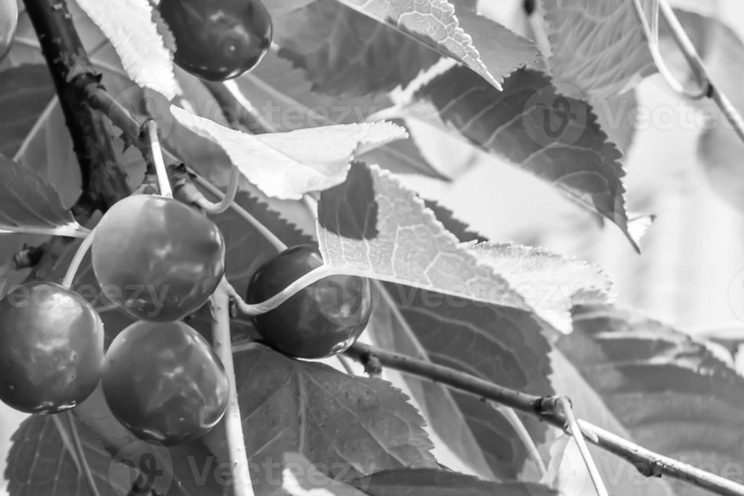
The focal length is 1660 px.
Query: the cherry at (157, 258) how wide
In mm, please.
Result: Maybe 19 mm.
